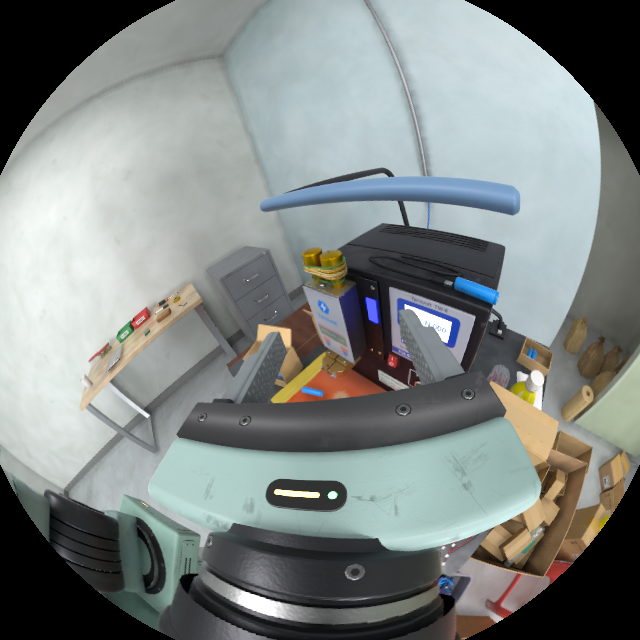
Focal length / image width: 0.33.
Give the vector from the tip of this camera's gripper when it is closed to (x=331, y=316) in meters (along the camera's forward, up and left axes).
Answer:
(0.158, 0.014, -0.003)

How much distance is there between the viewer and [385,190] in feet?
0.341

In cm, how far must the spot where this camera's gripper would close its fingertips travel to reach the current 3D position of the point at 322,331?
21.8

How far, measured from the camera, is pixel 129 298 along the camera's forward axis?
118.3 centimetres

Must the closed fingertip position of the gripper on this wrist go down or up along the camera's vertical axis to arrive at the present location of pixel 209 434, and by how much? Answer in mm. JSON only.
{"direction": "down", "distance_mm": 30}

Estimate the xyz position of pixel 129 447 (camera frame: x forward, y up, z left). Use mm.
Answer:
(1207, -1267, 1892)

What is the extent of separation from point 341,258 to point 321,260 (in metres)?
0.025

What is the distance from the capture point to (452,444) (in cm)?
3.7

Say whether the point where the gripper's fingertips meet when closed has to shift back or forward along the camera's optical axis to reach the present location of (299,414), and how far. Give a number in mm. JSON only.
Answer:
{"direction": "back", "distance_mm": 90}

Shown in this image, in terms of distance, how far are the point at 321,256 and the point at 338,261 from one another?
0.075 ft

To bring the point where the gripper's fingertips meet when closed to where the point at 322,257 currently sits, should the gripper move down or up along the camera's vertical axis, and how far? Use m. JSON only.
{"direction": "up", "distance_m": 0.087}

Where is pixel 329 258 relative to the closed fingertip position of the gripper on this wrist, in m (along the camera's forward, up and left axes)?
(0.097, 0.084, 0.003)

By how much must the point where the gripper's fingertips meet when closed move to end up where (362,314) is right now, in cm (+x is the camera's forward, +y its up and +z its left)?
(16.8, 1.8, -5.1)

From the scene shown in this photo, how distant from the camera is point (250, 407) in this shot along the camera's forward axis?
0.068 meters

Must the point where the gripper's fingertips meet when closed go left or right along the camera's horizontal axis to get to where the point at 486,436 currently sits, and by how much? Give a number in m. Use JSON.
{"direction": "right", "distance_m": 0.026}

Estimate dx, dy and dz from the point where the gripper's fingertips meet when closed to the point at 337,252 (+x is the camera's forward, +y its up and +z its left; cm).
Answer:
(10.2, 9.4, -0.8)

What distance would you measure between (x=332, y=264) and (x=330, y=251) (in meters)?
0.023

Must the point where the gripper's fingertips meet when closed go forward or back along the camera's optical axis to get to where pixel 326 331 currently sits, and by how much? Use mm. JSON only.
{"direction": "forward", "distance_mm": 204}

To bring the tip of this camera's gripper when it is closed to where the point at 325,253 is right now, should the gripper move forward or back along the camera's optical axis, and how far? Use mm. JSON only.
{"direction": "forward", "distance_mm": 110}

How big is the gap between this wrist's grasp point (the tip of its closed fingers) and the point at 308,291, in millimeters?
175
